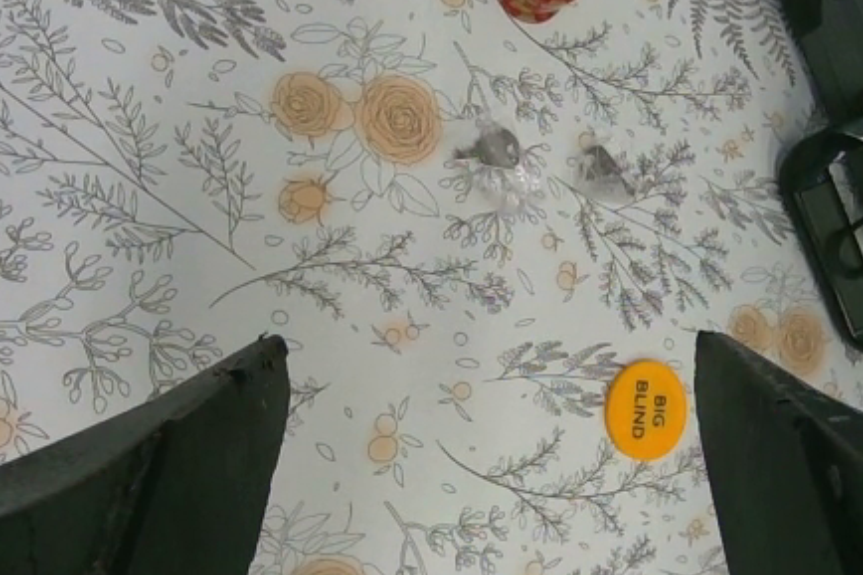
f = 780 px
(1) Along the gripper's axis, how far is the yellow disc ahead of the jaws? Answer in a sentence.
Solution: Along the gripper's pointing direction, the yellow disc lies ahead of the fingertips by 11.7 cm.
(2) Align with the yellow disc: left or right? Answer in a sentence.
Solution: To line up with the yellow disc, the gripper must shift right.
